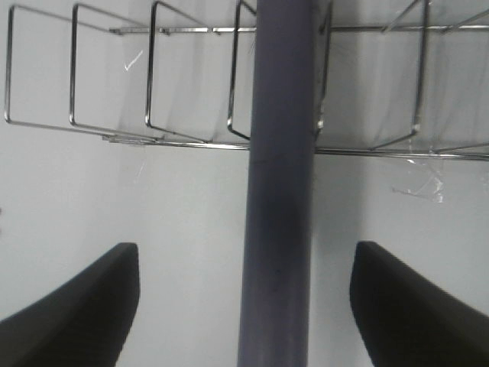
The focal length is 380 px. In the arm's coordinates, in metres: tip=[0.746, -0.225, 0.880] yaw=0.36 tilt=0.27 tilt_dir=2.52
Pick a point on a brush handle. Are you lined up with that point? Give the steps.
Brush handle: at (281, 191)
Spot straight below the gripper: (258, 228)
Gap right in the image ≈ 0.009 m
Gap up in the image ≈ 0.016 m
Image right, in the arm's axes = (cos(yaw), sin(yaw)) = (cos(0.36), sin(0.36)) = (0.936, 0.352)
Image up, in the arm's axes = (-sin(yaw), cos(yaw)) = (-0.352, 0.936)
Move = gap right × image right + gap up × image up = 0.009 × (0.936, 0.352) + 0.016 × (-0.352, 0.936) = (0.003, 0.018) m
Goal = tip + move = (0.746, -0.225) + (0.003, 0.018) = (0.749, -0.207) m
Distance to move = √(0.003² + 0.018²) = 0.018 m
Lined up (within 0.02 m)? 0.018 < 0.02, so yes
